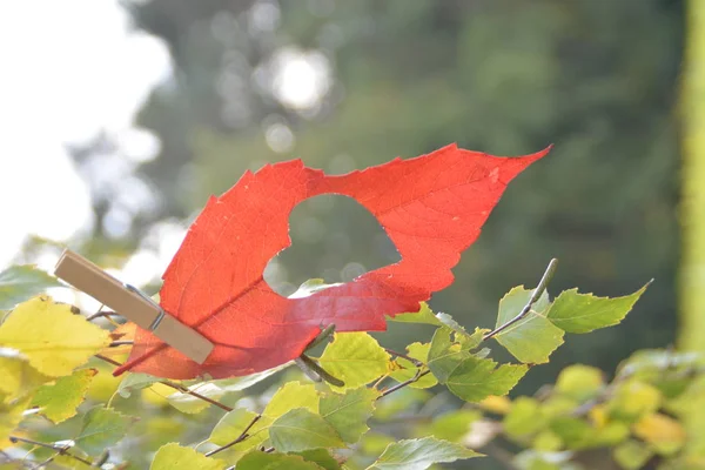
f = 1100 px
Please work out how wide the red maple leaf seen at (260, 233) is. Roughly is fine. -> Approximately 45 mm.
Please work out how wide the wooden clothespin is. Roughly is fine. -> Approximately 7 mm.
How far is the thin twig seen at (175, 387) from me, looking through this camera? Roughly is fine. -> Approximately 295 mm.
Longest side of the wooden clothespin — how long? Roughly is fine. -> Approximately 43 mm.
what length is the red maple leaf seen at (260, 233)
Roughly is fine. -> Approximately 125 mm.
